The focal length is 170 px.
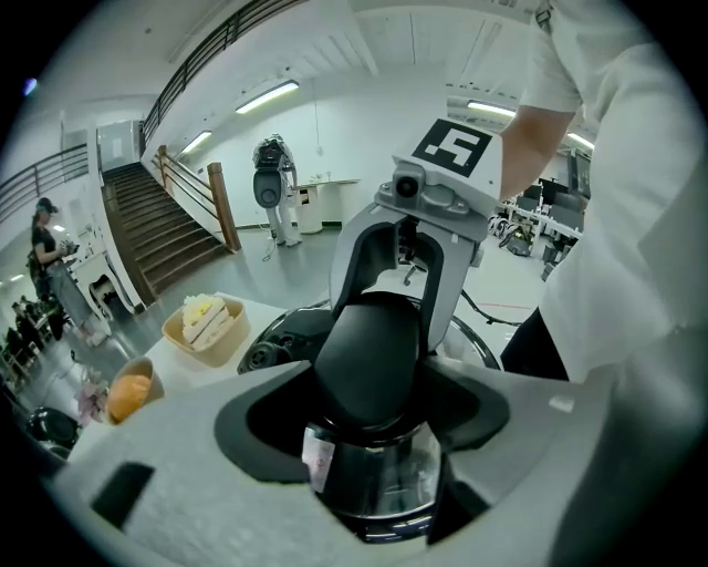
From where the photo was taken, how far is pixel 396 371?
4.05 inches

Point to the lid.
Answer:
(383, 493)

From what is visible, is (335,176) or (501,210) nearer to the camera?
(335,176)

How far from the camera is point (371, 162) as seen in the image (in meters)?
2.215

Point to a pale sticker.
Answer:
(318, 456)

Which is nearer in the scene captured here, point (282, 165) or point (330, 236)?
point (282, 165)

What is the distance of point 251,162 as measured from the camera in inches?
101.44

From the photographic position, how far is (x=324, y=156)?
7.597ft

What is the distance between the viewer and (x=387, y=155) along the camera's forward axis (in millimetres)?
2109

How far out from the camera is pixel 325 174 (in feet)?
8.104

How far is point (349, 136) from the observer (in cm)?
207.6

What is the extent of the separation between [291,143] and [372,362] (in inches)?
136.65

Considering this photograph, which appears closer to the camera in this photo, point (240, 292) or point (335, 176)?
point (240, 292)

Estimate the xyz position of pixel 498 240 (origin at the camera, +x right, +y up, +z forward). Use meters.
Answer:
(2.977, 0.862, 2.911)

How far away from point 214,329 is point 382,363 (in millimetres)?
266

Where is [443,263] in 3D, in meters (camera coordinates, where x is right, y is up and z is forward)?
(0.069, 0.015, 0.128)

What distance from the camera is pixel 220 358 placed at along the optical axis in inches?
7.50

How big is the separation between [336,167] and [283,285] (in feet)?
6.924

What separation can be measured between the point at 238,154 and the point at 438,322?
4.404 m
